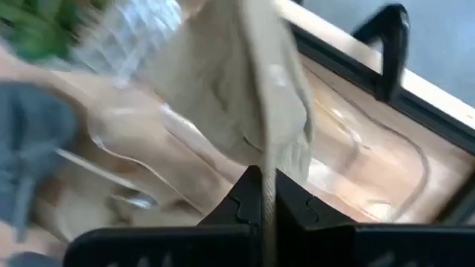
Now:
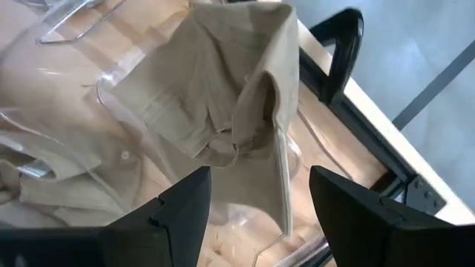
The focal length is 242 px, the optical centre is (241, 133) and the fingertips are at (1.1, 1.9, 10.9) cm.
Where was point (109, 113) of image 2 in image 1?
[186, 145]
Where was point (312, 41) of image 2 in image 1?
[355, 44]
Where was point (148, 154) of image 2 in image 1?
[226, 176]
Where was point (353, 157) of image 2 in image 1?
[430, 151]
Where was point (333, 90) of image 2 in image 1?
[389, 86]
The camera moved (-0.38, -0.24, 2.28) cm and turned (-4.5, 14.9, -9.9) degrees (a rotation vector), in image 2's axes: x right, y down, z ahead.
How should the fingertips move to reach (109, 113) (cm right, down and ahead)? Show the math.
Same point in image 1: (186, 145)
Lens distortion: small
Without the rotation = (186, 145) rotated by (4.5, -14.9, 9.9) degrees = (114, 110)
Shift in x = 114 - 109 = 5 px, too small to triangulate
Estimated depth ~ 24.9 cm
Right of the camera = (x - centre x) * depth / focal length = (109 - 241) * 24.9 / 242 = -13.6 cm
Down from the camera = (y - centre y) * depth / focal length = (113 - 133) * 24.9 / 242 = -2.1 cm
Offset = (right, down, depth) - fingertips = (-13.6, -2.1, 24.9) - (1.1, 1.9, 10.9) = (-14.7, -4.0, 14.0) cm
Would closing now pinch that exact spot? no
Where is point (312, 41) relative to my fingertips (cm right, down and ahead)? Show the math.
Same point in image 1: (355, 44)
Lens distortion: small, but the shift is too small to rely on once the turn is undone
Estimated depth ~ 26.0 cm
Right of the camera ~ 7.7 cm
Down from the camera ~ -10.1 cm
Offset = (right, down, depth) - fingertips = (7.7, -10.1, 26.0) - (1.1, 1.9, 10.9) = (6.6, -12.0, 15.1) cm
Would closing now pinch that exact spot? no
